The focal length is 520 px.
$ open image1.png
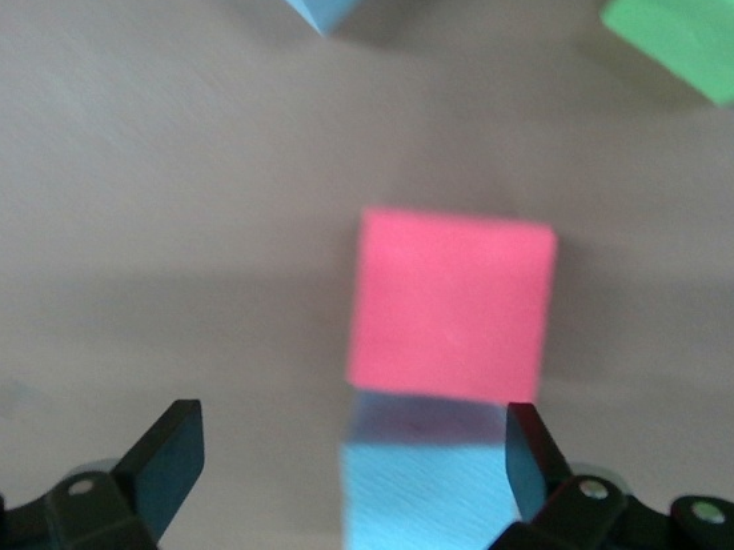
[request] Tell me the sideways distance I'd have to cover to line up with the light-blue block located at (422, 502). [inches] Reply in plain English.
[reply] Lining my fingers up with the light-blue block located at (422, 502) takes a sideways move of 0.9in to the right.
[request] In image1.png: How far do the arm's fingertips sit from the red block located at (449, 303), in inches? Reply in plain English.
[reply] Measured from the fingertips, the red block located at (449, 303) is 2.0in away.
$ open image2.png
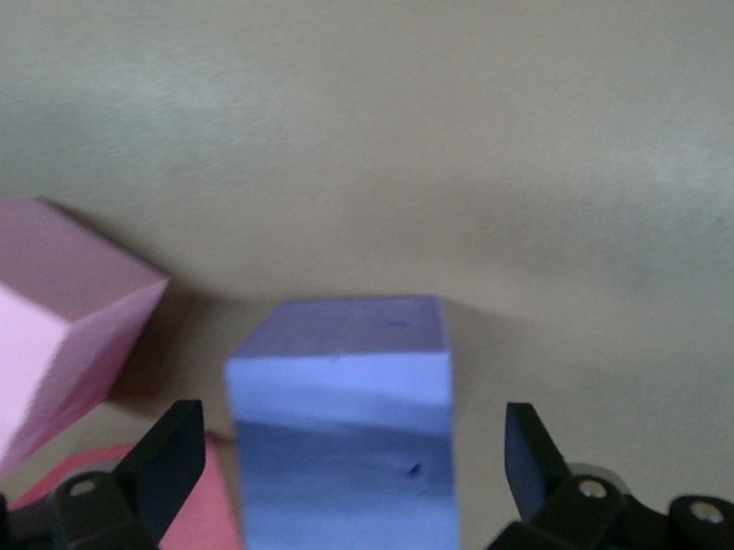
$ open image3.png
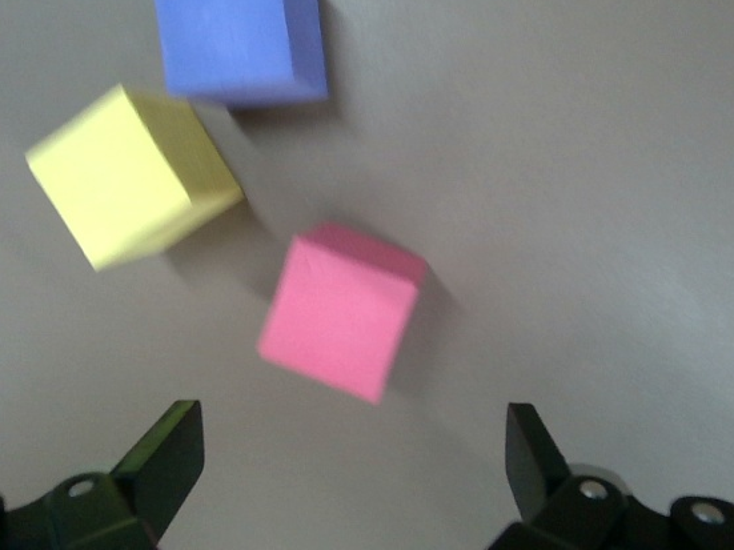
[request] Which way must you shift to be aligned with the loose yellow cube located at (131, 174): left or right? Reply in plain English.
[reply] With respect to the fingers, the loose yellow cube located at (131, 174) is located on the left.
